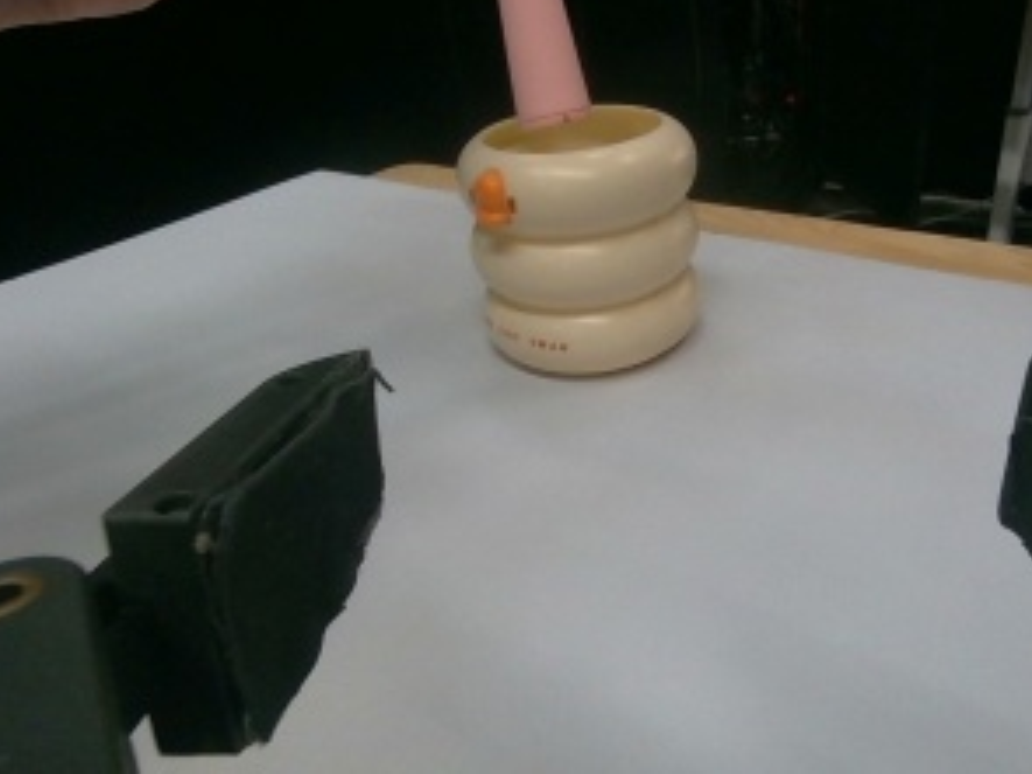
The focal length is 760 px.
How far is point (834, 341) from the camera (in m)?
0.347
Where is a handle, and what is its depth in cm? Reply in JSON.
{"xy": [533, 29], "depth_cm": 30.7}
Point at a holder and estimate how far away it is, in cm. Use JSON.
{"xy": [582, 250], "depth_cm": 30.4}
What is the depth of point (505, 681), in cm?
20.7
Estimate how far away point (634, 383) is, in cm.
33.1
